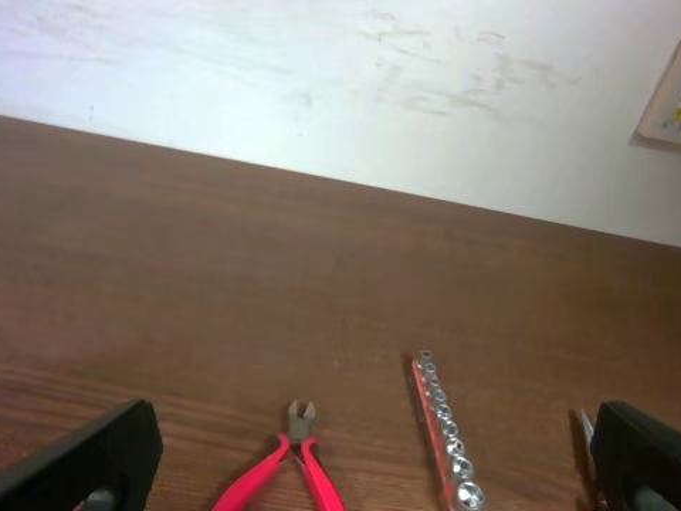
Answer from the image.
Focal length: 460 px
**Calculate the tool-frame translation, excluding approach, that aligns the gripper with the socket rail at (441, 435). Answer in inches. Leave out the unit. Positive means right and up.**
+1.6, -5.9

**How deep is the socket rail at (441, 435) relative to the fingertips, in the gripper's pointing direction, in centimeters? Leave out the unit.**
14.2

